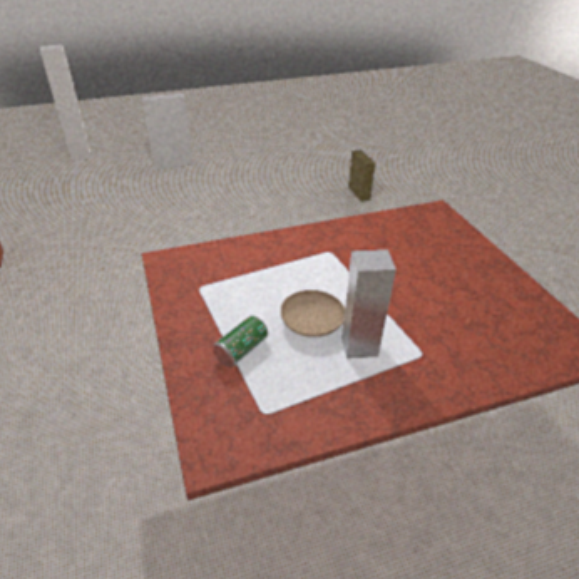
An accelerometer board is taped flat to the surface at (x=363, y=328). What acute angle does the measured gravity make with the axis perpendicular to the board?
90°

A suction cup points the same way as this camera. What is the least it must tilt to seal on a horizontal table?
50°

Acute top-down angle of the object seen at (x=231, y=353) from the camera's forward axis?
38°

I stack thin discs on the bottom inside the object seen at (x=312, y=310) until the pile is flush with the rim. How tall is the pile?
3.9 cm

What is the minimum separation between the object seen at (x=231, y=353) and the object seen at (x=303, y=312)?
4.4 cm

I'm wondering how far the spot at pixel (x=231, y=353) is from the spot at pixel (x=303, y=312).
25.2 cm

